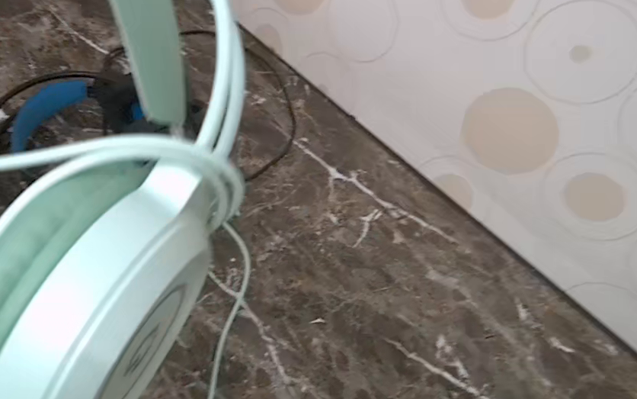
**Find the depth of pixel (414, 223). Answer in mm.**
It's about 655mm away.

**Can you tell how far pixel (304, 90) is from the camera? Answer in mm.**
The camera is 721mm from pixel (304, 90).

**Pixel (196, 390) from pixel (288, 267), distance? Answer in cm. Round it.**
Approximately 16cm.

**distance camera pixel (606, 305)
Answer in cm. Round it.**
It's about 71cm away.

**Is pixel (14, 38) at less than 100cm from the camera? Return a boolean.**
true

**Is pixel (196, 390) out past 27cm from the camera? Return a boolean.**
true

